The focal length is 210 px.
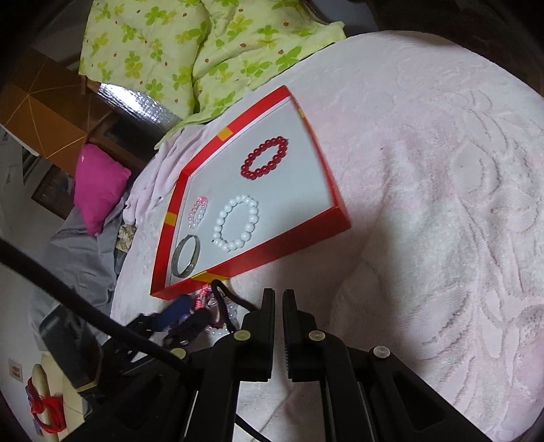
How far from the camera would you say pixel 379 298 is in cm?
11.4

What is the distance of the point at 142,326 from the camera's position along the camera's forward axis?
0.181 meters

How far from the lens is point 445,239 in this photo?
0.101m

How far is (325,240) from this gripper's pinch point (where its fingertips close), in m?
0.058

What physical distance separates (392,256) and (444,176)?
0.078 m

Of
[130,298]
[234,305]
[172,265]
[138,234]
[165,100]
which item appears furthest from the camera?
[165,100]

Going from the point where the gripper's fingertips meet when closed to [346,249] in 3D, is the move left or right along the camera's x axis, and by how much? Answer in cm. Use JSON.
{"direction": "right", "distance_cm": 4.9}

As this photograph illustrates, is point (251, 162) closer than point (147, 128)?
Yes

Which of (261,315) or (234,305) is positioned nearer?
(261,315)

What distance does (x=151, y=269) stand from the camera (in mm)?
371

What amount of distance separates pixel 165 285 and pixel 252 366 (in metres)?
0.256

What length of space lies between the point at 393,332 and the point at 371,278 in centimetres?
3.7

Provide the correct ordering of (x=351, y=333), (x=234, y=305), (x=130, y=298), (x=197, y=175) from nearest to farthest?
(x=351, y=333), (x=234, y=305), (x=197, y=175), (x=130, y=298)

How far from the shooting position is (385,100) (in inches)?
6.89

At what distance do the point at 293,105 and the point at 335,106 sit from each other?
74 millimetres

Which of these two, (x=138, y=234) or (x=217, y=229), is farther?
(x=138, y=234)

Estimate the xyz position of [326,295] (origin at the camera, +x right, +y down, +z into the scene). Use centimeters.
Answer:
(3.5, 3.8, 13.9)

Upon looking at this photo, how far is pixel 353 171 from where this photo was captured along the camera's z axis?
0.558ft

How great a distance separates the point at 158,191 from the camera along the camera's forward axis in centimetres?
57.7

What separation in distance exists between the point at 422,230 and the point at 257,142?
246 millimetres

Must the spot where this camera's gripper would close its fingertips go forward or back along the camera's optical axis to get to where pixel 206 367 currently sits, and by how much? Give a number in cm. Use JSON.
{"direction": "back", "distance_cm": 7.1}

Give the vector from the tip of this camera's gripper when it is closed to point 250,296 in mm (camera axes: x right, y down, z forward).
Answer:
(-23, 14, 49)

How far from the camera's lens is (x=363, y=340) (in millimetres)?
110

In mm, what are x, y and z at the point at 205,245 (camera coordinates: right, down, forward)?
(-88, 8, 250)

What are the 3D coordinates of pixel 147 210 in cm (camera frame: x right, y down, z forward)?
(-45.9, -10.6, 64.2)

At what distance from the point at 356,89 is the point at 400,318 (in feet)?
0.886

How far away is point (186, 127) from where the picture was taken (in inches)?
22.94
